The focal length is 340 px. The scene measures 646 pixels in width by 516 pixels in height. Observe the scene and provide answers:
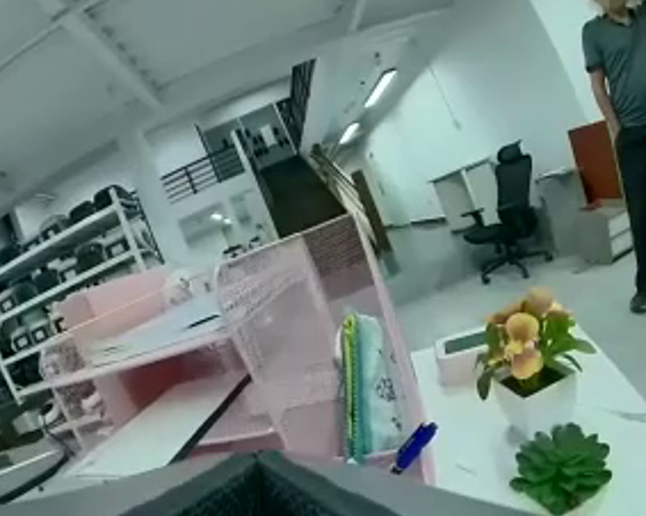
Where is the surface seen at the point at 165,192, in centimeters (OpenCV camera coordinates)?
(-146.0, -63.1, 298.4)

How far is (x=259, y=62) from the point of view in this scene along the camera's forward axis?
9.904 feet

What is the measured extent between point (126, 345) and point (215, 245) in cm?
429.3

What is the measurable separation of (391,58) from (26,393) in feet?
18.728

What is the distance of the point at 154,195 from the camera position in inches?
116.83

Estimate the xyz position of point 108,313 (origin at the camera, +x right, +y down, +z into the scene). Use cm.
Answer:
(-27.9, 7.2, 39.1)

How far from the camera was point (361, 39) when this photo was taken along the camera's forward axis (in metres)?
3.237

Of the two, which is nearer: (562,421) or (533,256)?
(562,421)

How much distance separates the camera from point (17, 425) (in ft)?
6.781

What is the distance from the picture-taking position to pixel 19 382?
2584mm

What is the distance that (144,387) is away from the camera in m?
0.403

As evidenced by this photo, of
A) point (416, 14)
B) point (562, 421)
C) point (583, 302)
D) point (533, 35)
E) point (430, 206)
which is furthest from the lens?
point (430, 206)

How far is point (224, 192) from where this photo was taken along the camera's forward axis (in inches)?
173.14

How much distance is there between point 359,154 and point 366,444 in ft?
16.608

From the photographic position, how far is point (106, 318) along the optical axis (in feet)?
1.260

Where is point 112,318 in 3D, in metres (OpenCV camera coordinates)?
(-0.276, 0.079, 0.396)

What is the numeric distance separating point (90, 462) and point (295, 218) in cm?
468.4

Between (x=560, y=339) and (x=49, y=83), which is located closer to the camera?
(x=560, y=339)

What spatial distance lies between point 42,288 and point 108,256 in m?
0.888

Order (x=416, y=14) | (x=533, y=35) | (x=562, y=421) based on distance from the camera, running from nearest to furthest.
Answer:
(x=562, y=421)
(x=533, y=35)
(x=416, y=14)

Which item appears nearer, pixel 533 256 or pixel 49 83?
pixel 49 83

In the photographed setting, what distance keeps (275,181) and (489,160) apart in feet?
9.276

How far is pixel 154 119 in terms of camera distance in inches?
115.88
